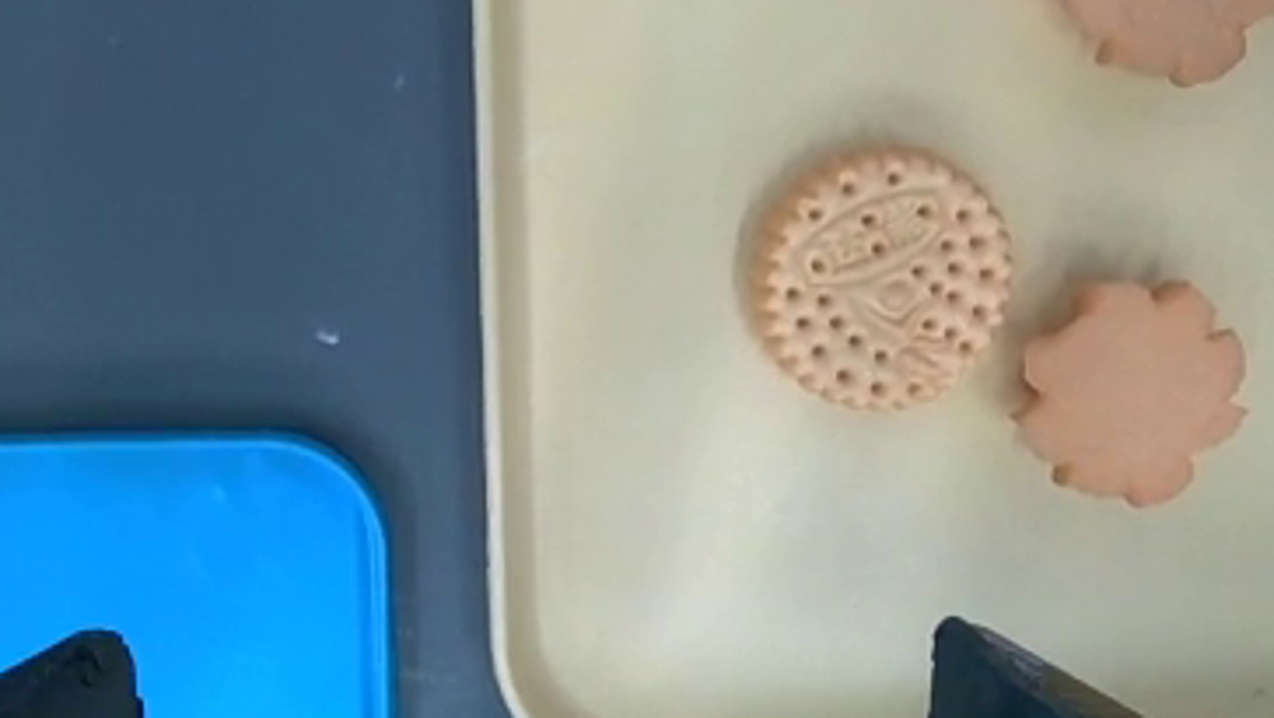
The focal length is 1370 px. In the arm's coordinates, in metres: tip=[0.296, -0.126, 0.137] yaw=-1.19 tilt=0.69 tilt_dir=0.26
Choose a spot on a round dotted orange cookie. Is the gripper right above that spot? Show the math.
Round dotted orange cookie: pixel (887, 257)
Spot straight below the gripper: (476, 477)
Error right in the picture: about 0.077 m
Error up in the picture: about 0.040 m
Picture right, in the arm's axes = (cos(yaw), sin(yaw)) = (cos(-1.19), sin(-1.19)) = (0.372, -0.928)
Picture up, in the arm's axes = (-sin(yaw), cos(yaw)) = (0.928, 0.372)
Move = error right * picture right + error up * picture up = 0.077 * (0.372, -0.928) + 0.040 * (0.928, 0.372) = (0.066, -0.057) m
Goal = tip + move = (0.296, -0.126) + (0.066, -0.057) = (0.362, -0.183) m
Distance to move = sqrt(0.066^2 + (-0.057)^2) = 0.087 m
Lined up (within 0.02 m)? 0.087 >= 0.02, so no
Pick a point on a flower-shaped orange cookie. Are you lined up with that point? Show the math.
Flower-shaped orange cookie: pixel (1135, 380)
Spot straight below the gripper: (476, 477)
Error right in the picture: about 0.124 m
Error up in the picture: about 0.017 m
Picture right, in the arm's axes = (cos(yaw), sin(yaw)) = (cos(-1.19), sin(-1.19)) = (0.372, -0.928)
Picture up, in the arm's axes = (-sin(yaw), cos(yaw)) = (0.928, 0.372)
Move = error right * picture right + error up * picture up = 0.124 * (0.372, -0.928) + 0.017 * (0.928, 0.372) = (0.062, -0.109) m
Goal = tip + move = (0.296, -0.126) + (0.062, -0.109) = (0.358, -0.235) m
Distance to move = sqrt(0.062^2 + (-0.109)^2) = 0.125 m
Lined up (within 0.02 m)? 0.125 >= 0.02, so no
